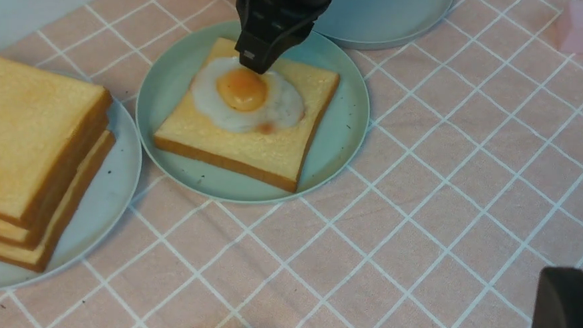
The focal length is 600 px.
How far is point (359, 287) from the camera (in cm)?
45.6
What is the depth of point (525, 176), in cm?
53.3
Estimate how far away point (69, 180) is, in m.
0.46
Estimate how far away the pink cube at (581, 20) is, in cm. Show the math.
Physical size: about 5.6 cm
Edge pixels: (581, 1), (581, 53)
Size in pixels = 53 - 1 = 52 px
Depth = focal length * physical size / size in pixels = 600 * 5.6 / 52 = 64.6 cm
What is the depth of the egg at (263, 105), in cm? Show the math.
Physical size: about 9.6 cm
Edge pixels: (193, 80), (301, 119)
Size in pixels = sqrt((301 - 193)^2 + (119 - 80)^2) = 115 px
Depth = focal length * physical size / size in pixels = 600 * 9.6 / 115 = 50.1 cm
